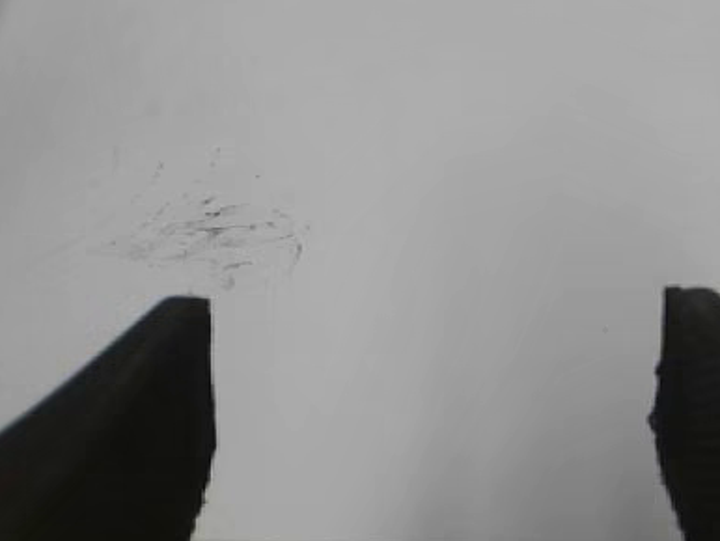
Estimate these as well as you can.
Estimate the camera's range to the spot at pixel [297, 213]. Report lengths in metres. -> 0.413 metres
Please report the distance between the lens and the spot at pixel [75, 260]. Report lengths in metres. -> 0.412 metres
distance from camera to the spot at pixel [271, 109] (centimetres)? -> 44.4 centimetres
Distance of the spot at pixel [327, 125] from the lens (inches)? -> 17.1 inches
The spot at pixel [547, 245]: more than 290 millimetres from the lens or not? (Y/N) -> Y
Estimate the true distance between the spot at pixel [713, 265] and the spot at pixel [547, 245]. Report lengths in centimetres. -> 7.1 centimetres
